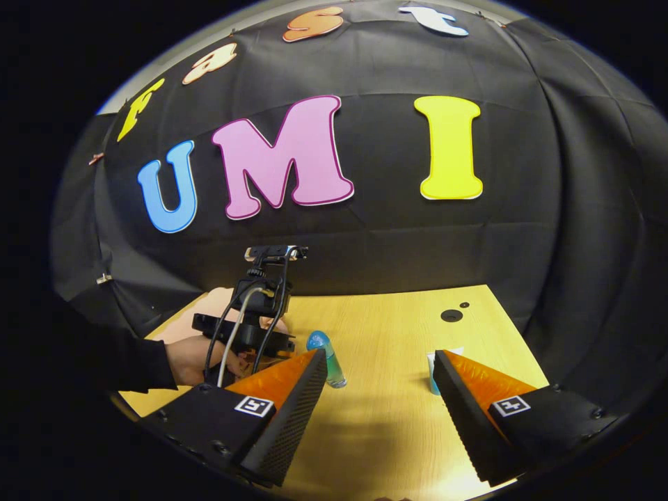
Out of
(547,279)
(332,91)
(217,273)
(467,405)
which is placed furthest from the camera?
(217,273)

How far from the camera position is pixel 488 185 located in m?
0.430

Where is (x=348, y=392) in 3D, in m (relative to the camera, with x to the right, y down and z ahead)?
(0.012, 0.288, 0.326)

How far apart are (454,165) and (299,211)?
1.295 feet

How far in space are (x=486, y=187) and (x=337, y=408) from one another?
24.77 inches

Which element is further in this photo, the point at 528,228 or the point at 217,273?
the point at 217,273

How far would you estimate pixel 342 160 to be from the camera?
0.472 meters

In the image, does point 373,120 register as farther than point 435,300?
No

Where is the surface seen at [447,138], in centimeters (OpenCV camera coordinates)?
(24.4, -29.9, 40.5)

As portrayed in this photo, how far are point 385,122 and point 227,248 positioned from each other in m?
0.585

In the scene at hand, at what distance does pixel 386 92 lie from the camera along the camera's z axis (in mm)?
387

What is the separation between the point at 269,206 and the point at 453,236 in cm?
48.2

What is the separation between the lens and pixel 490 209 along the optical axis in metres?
0.456

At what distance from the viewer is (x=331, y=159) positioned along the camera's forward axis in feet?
1.555

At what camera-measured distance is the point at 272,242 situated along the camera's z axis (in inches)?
23.94

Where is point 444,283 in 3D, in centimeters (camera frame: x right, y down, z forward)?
(31.6, 10.9, 58.3)

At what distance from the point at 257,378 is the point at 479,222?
58.4cm

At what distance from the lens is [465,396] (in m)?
0.068

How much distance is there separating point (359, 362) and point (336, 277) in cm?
29.5

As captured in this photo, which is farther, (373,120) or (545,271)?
(545,271)

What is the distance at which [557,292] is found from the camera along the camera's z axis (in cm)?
40.1

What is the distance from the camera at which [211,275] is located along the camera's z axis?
0.728 meters

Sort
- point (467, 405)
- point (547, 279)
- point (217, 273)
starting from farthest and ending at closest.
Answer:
1. point (217, 273)
2. point (547, 279)
3. point (467, 405)
